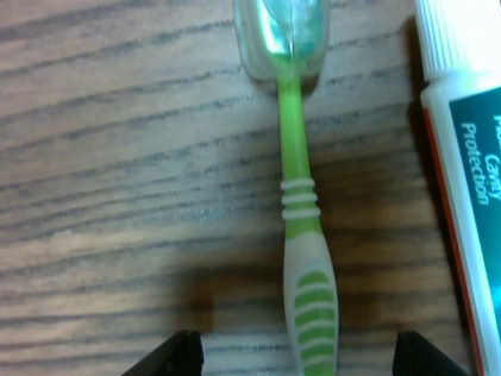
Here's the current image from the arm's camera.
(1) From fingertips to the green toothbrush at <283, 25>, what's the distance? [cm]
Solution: about 7.4cm
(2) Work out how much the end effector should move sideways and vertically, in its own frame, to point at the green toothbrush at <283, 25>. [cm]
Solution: left 0.1cm and up 7.3cm
